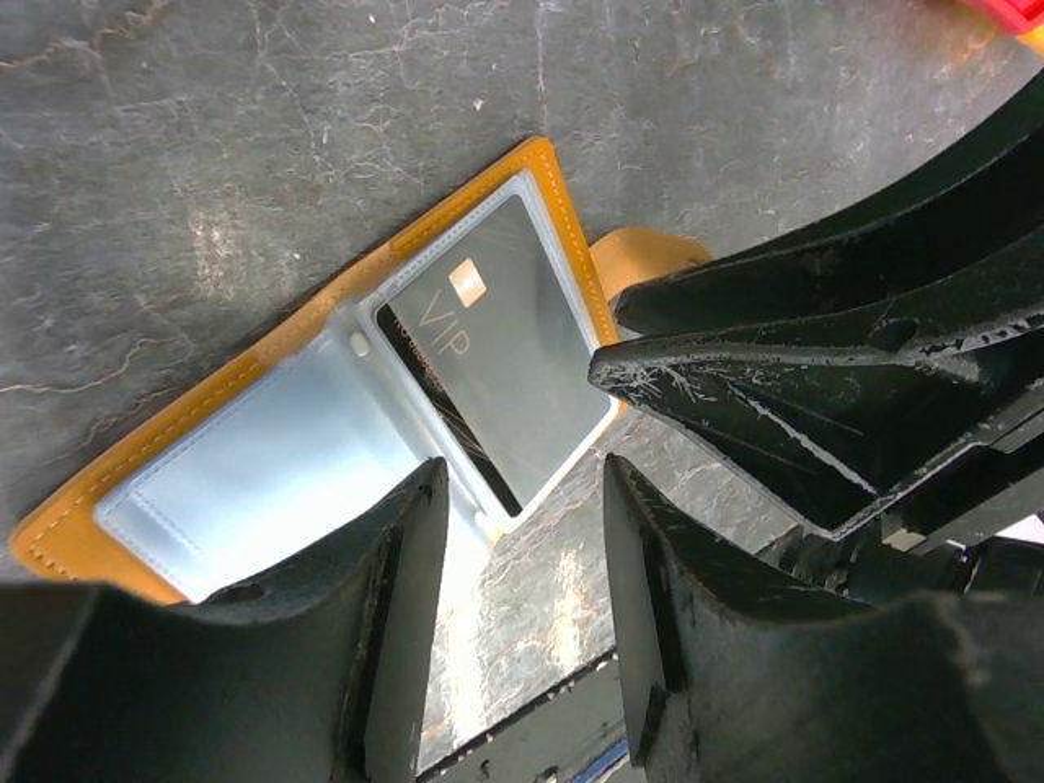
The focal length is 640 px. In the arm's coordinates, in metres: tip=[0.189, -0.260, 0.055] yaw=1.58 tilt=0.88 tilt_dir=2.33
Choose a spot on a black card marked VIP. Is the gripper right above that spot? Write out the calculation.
Black card marked VIP: at (490, 367)
Spot straight below the gripper: (432, 433)
Gap right in the image: about 0.020 m
Gap up in the image: about 0.016 m
Image right, in the arm's axes = (cos(yaw), sin(yaw)) = (cos(1.58), sin(1.58)) = (-0.009, 1.000)
Image up, in the arm's axes = (-sin(yaw), cos(yaw)) = (-1.000, -0.009)
Move = gap right * image right + gap up * image up = 0.020 * (-0.009, 1.000) + 0.016 * (-1.000, -0.009) = (-0.016, 0.020) m
Target = tip + move = (0.189, -0.260) + (-0.016, 0.020) = (0.173, -0.240) m
Distance to move = sqrt((-0.016)^2 + 0.020^2) = 0.026 m
Lined up (within 0.02 m)? 0.026 >= 0.02, so no
